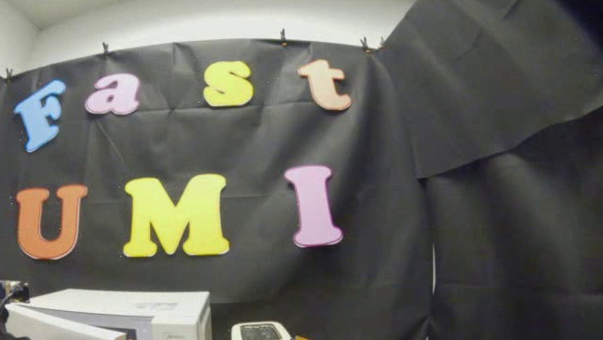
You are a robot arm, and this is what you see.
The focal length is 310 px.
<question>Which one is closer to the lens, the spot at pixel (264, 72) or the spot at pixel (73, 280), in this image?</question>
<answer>the spot at pixel (73, 280)</answer>
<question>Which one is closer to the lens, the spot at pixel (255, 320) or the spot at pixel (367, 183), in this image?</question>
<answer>the spot at pixel (255, 320)</answer>
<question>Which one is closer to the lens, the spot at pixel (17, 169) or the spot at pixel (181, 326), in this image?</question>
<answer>the spot at pixel (181, 326)</answer>
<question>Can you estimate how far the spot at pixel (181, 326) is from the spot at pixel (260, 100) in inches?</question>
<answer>38.0 inches</answer>
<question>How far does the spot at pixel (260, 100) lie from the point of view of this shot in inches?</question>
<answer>45.0 inches</answer>
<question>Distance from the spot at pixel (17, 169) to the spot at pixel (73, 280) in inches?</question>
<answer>23.3 inches</answer>
